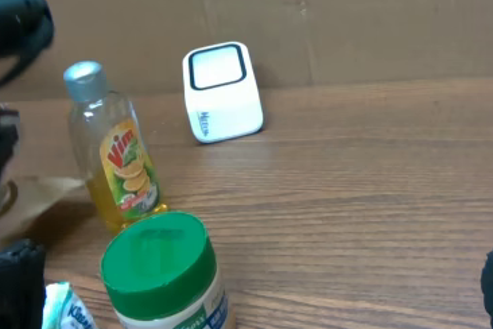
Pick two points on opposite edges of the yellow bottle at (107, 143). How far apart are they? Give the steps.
Real span ≈ 5.6 cm
Endpoints: (75, 155), (139, 132)
Span in the image = sqrt((139 - 75)^2 + (155 - 132)^2) = 68 px
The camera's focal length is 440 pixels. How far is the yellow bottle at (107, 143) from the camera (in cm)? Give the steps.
Depth = focal length * real span / span in the image = 440 * 5.6 / 68 = 36.2 cm
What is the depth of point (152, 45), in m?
0.71
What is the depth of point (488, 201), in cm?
36.6
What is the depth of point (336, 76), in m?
0.64
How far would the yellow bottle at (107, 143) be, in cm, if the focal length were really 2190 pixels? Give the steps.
Depth = focal length * real span / span in the image = 2190 * 5.6 / 68 = 180.4 cm
